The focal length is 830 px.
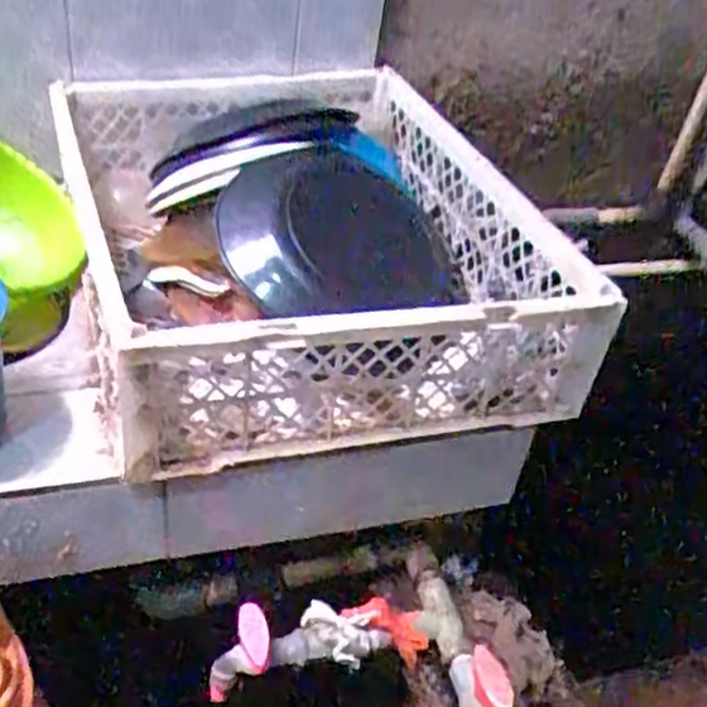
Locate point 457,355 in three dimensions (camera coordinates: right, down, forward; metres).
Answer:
(0.082, 0.002, 0.657)

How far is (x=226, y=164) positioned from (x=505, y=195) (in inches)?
10.35

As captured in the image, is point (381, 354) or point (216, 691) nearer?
point (381, 354)

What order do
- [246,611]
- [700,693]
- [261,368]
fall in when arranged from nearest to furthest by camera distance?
[261,368] → [246,611] → [700,693]

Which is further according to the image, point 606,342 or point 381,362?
point 606,342

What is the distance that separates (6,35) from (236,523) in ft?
1.813

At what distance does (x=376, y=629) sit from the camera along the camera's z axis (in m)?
0.704

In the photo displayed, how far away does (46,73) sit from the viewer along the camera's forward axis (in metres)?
0.859

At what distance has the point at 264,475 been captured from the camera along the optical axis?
656 millimetres

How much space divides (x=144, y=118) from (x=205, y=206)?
0.640 ft

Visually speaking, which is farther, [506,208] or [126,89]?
[126,89]

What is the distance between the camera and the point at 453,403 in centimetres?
70.6

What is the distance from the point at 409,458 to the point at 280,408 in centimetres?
12.5

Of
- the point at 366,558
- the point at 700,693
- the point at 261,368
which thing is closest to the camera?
the point at 261,368

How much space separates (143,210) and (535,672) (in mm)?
597

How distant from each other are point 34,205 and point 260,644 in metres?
0.498

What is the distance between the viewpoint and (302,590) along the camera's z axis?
0.785 meters

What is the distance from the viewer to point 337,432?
668 millimetres

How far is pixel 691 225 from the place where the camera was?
1.343 m

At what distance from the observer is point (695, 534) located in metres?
0.912

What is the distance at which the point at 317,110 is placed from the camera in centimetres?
78.8

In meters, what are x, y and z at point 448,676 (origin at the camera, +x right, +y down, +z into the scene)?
(0.081, 0.274, 0.695)

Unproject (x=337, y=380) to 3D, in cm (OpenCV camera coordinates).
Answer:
(-1.2, 2.1, 63.1)
